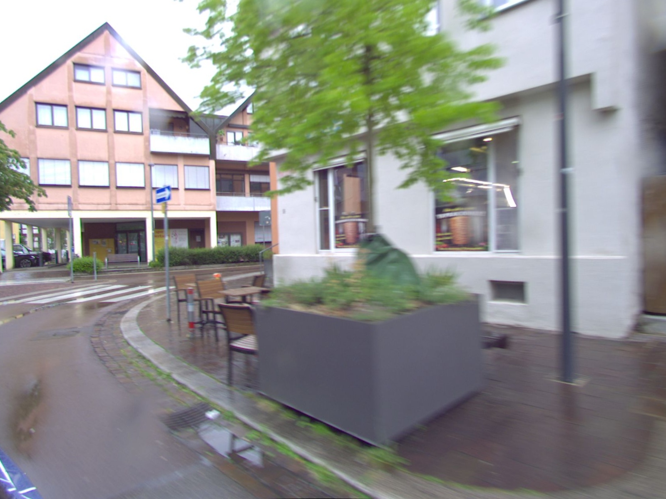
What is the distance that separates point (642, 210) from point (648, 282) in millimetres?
951

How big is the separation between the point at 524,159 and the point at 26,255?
30296 millimetres

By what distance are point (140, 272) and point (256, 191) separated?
1429 cm

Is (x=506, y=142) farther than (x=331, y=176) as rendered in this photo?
No

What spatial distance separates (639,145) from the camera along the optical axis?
5.58 meters

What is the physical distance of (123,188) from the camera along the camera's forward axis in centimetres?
2541

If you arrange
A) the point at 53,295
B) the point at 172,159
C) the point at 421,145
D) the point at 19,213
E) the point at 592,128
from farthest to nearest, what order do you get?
the point at 172,159 > the point at 19,213 > the point at 53,295 > the point at 592,128 > the point at 421,145

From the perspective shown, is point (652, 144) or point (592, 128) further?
point (652, 144)

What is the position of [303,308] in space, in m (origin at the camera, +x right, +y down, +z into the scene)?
(-0.68, 1.30, 9.47)

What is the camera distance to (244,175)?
31.4m

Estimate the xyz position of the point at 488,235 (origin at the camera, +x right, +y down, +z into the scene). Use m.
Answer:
(2.46, -0.21, 6.63)

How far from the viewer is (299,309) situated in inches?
377

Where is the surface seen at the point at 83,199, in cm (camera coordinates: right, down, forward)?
(-1493, -292, 2445)

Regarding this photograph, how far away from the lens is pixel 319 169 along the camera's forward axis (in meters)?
9.38

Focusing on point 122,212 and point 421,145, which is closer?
point 421,145

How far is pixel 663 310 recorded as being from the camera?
19.7 ft

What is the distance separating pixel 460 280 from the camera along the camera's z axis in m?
3.48

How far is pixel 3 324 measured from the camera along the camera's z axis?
8.25 m

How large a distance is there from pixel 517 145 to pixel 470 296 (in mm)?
3999

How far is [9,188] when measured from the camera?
13731mm

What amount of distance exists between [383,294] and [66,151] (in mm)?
24063

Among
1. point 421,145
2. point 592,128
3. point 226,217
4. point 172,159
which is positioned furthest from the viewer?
point 226,217

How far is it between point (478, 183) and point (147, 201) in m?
20.6
